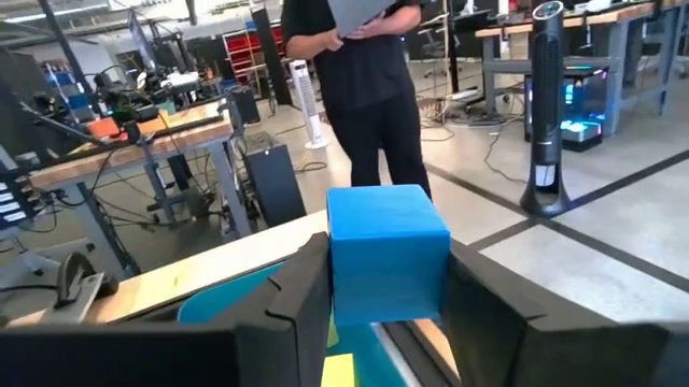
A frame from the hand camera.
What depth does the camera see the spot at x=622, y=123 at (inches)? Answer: Roughly 102.4in
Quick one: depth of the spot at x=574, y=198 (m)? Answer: Roughly 1.854m
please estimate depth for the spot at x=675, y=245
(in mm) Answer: Roughly 1395mm
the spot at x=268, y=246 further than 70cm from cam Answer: No
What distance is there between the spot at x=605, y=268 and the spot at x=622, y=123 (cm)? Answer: Roughly 182.6cm
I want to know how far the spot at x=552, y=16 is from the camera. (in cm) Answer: Roughly 145.7cm
